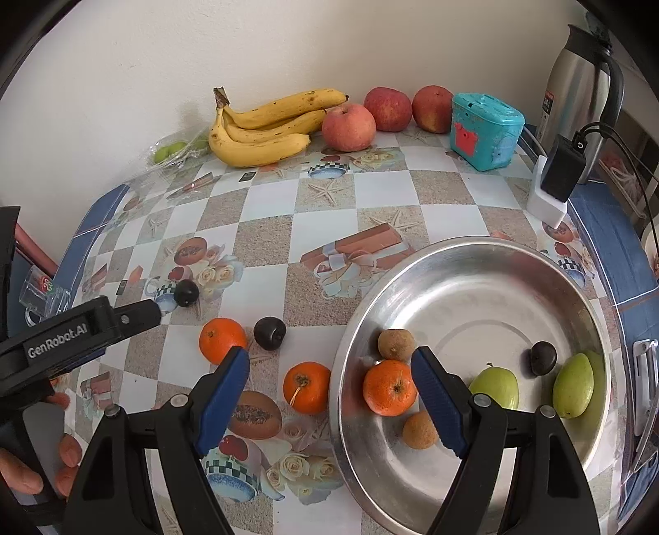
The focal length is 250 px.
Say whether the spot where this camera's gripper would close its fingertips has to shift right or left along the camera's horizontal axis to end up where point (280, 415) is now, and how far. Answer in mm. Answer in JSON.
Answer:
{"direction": "left", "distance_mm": 37}

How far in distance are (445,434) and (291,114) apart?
399mm

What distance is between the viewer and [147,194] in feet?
1.252

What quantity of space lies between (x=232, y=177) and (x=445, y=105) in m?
0.326

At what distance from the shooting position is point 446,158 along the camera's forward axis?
0.273 metres

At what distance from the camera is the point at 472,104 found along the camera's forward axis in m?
0.198

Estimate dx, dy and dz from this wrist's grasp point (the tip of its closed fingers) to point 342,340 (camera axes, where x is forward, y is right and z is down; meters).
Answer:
(0.028, 0.008, 0.000)

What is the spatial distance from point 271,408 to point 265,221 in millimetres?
186

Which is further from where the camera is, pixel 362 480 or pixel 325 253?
pixel 325 253

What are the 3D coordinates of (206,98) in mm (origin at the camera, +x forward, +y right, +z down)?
(337, -227, -343)

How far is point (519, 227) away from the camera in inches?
8.15

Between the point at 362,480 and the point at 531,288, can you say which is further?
the point at 531,288

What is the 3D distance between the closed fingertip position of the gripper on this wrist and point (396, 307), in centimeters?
7.2

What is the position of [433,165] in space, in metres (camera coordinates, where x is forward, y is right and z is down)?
(0.267, 0.129, -0.144)

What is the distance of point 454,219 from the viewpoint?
0.223 metres

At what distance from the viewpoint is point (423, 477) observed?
0.127 metres

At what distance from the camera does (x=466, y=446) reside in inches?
2.17

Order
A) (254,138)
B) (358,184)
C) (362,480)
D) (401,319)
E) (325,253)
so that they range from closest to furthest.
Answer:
(362,480)
(401,319)
(325,253)
(358,184)
(254,138)

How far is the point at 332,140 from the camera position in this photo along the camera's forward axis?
28.8 centimetres

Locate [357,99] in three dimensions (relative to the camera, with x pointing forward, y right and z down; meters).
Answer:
(0.346, 0.050, -0.313)

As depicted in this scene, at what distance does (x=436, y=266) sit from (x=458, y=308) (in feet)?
0.127

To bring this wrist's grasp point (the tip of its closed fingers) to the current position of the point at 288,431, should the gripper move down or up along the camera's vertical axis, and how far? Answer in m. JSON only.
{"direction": "down", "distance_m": 0.073}

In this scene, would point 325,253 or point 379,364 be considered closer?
point 379,364

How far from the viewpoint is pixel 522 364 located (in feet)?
0.492

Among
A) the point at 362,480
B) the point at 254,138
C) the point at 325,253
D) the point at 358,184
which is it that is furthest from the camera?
the point at 254,138

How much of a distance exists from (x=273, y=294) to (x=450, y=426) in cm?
18.1

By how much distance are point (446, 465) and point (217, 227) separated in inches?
12.72
